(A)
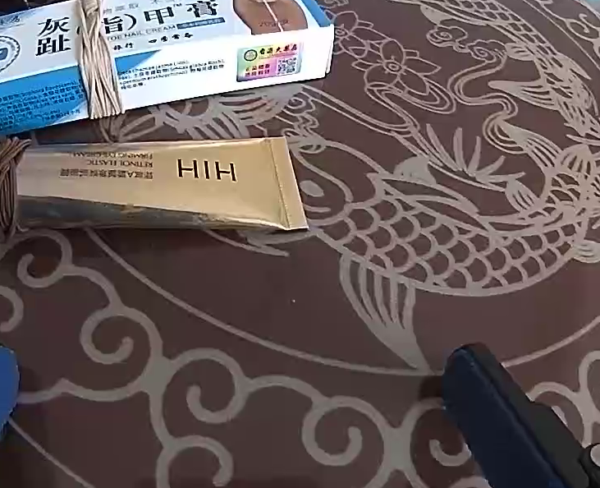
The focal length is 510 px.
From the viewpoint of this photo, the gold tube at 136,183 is 0.124 metres away.
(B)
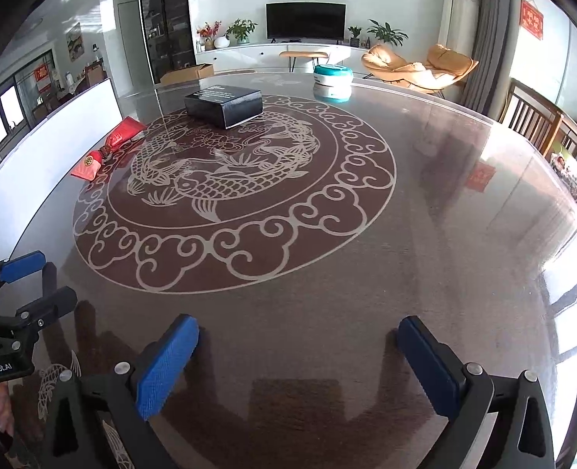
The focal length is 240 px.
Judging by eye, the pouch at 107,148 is 0.236 metres from the camera.
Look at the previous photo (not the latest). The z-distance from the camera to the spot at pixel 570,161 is 0.168 metres.
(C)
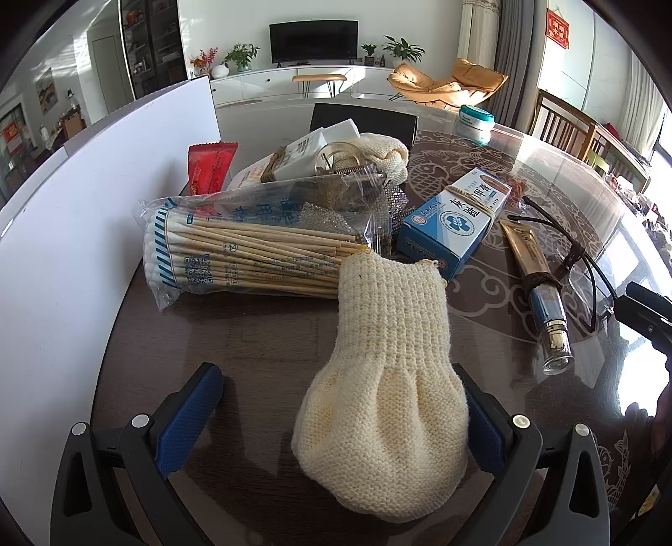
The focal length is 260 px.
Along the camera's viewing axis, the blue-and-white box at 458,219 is 0.139 metres out.
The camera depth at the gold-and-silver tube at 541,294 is 0.116 metres.
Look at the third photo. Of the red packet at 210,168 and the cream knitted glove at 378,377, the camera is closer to the cream knitted glove.
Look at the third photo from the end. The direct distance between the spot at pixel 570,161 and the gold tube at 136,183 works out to 0.150 metres.
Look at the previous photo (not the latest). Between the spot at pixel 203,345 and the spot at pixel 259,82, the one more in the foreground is the spot at pixel 203,345.
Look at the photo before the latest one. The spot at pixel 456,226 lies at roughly 0.155 metres from the camera.
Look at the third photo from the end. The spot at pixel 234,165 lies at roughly 0.138 metres from the camera.
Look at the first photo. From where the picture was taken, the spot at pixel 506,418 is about 0.088 metres away.
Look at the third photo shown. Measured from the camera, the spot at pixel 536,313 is 0.115 metres away.
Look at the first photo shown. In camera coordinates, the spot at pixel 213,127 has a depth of 0.155 metres.
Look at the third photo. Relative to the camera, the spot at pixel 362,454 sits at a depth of 0.060 metres.
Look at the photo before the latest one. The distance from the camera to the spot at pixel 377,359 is 0.101 metres.
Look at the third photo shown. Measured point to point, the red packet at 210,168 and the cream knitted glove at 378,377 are 0.169 metres apart.
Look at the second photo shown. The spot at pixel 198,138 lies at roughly 0.248 metres from the camera.
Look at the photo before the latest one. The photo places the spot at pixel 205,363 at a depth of 0.102 metres.
